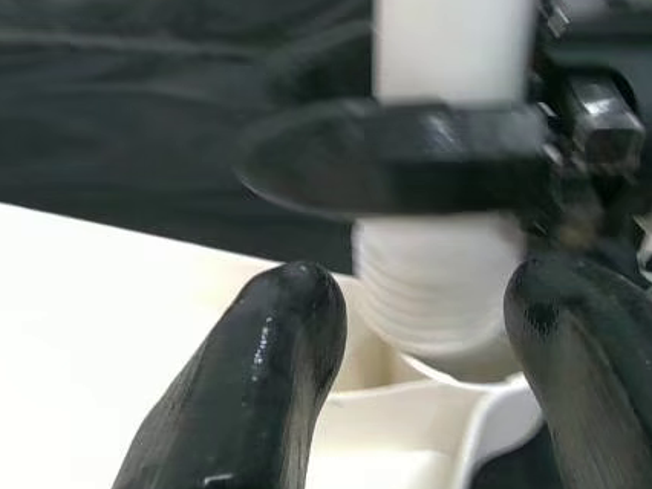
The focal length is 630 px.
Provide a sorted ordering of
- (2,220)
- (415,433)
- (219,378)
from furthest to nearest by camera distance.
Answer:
(2,220), (415,433), (219,378)

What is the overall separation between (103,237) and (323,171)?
0.156 meters

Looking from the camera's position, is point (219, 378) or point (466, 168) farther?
point (466, 168)

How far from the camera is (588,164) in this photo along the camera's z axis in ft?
0.429

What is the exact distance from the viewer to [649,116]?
13.0 cm

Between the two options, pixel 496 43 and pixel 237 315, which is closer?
pixel 237 315

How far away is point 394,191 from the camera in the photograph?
0.130m

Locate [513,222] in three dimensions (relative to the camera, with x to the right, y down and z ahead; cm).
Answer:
(4.4, -0.5, 14.4)

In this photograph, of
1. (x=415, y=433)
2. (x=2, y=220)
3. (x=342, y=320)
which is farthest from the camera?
(x=2, y=220)

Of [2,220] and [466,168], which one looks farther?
[2,220]

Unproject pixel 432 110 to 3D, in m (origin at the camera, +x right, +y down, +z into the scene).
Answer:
(0.022, -0.028, 0.128)

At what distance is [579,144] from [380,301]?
0.241 feet

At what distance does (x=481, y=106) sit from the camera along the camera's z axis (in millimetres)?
130

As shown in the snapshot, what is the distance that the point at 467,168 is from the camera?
0.127 m

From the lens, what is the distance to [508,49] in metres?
0.137

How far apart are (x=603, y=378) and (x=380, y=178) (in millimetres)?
72

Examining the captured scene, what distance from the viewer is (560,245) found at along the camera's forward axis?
0.143m

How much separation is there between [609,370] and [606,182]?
3.28 inches

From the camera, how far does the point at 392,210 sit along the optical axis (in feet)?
0.438

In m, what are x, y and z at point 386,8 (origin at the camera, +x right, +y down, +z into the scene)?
(0.014, -0.055, 0.143)

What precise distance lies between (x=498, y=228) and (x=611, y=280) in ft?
0.223

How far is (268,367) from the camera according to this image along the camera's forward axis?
0.220ft
